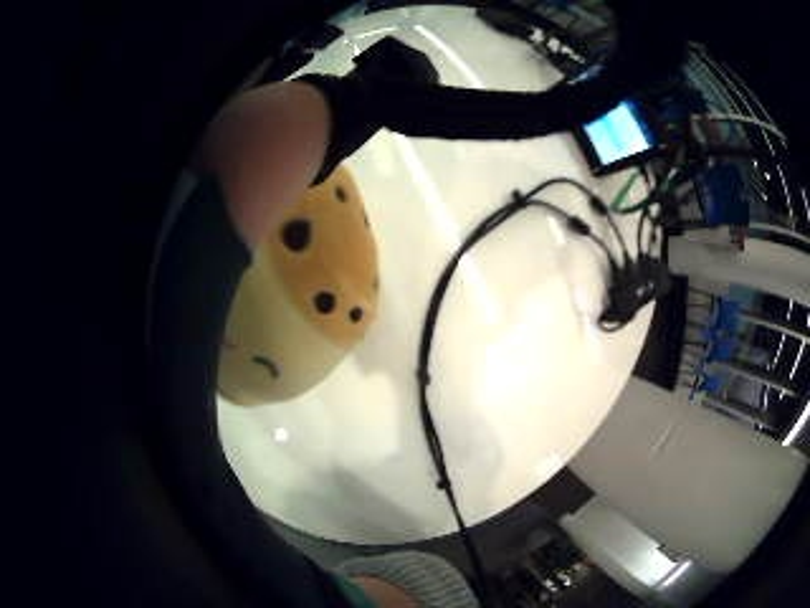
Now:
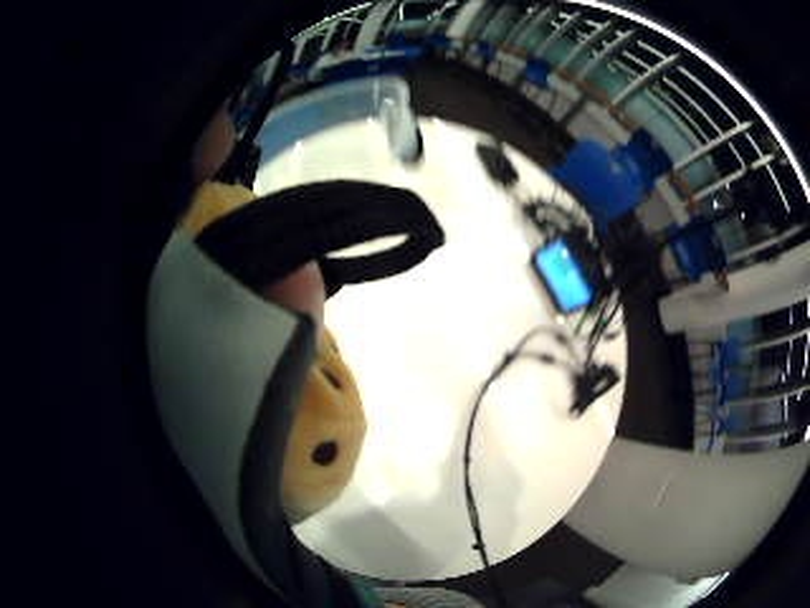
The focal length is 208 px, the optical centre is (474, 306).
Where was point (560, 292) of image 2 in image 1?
[598, 143]
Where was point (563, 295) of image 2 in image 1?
[602, 145]
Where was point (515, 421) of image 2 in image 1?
[525, 319]
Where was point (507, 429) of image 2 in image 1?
[512, 332]
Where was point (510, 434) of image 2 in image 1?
[515, 341]
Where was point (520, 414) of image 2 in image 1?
[534, 306]
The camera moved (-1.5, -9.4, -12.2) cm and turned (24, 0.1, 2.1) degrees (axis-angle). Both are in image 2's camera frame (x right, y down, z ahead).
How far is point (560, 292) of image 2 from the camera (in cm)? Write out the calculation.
In image 1: (598, 143)
Lens distortion: too large to triangulate
Depth by eye ~ 35.9 cm
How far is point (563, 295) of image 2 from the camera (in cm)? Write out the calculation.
In image 1: (602, 145)
Lens distortion: too large to triangulate
Depth by eye ~ 35.8 cm
